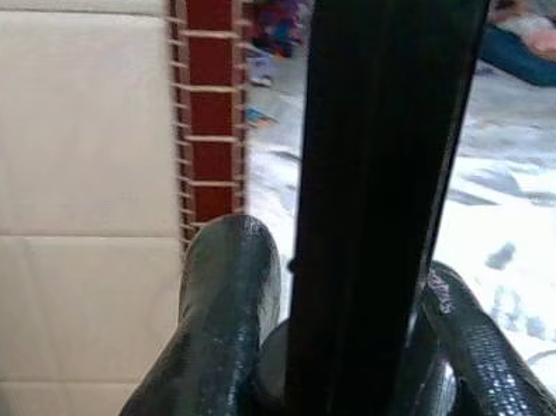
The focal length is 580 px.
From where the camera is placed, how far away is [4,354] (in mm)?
717

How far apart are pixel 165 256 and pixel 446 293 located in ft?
1.882

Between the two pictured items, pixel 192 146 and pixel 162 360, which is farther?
pixel 192 146

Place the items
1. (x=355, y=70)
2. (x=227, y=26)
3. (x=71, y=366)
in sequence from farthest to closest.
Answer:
(x=71, y=366) → (x=227, y=26) → (x=355, y=70)

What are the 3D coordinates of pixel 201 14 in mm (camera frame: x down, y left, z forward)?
(-161, 64, 497)

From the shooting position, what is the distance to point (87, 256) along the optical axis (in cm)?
63.3

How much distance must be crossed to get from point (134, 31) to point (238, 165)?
0.151 metres

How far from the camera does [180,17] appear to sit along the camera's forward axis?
1.635 ft

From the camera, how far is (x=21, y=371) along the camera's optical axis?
2.411 feet

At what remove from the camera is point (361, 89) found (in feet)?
0.209

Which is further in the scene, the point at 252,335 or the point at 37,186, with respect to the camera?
the point at 37,186

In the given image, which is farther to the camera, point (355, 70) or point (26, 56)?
point (26, 56)

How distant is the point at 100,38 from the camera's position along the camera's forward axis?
50.9 cm

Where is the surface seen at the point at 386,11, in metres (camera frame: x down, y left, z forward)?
(-0.021, -0.011, 0.063)

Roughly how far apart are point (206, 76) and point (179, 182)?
0.113 metres

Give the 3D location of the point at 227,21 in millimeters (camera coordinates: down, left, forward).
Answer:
(-156, 43, 499)

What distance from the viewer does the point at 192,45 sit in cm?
51.0

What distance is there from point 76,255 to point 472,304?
0.608 metres

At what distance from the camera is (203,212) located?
0.601 meters

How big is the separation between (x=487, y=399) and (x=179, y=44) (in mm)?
489

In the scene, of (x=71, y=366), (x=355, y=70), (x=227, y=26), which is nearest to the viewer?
(x=355, y=70)

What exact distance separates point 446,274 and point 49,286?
641 millimetres

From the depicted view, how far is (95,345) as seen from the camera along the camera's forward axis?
2.316 feet
